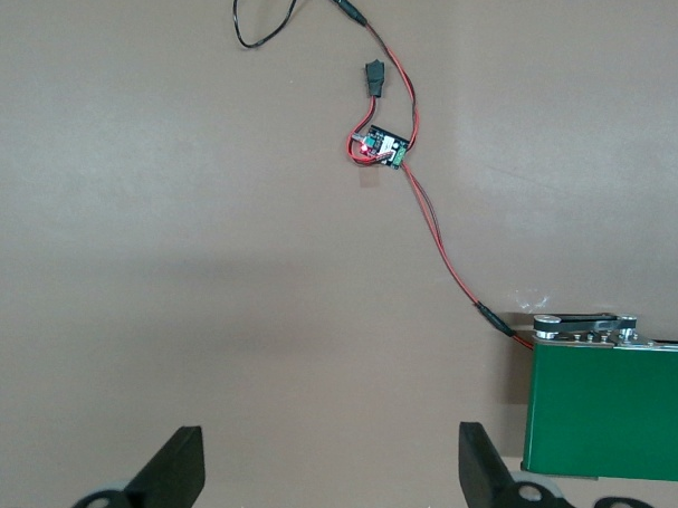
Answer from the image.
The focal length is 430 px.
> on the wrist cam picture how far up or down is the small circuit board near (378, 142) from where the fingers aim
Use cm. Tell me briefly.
Roughly 17.9 centimeters up.
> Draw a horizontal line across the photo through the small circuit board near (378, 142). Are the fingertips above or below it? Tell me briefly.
In the photo, the fingertips are below the small circuit board near (378, 142).
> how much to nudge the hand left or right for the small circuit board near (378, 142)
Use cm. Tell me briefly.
About 2.9 centimeters right.
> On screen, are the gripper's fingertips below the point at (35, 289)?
Yes.
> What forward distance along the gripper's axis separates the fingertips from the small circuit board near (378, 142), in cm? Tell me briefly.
34.9 centimeters more.
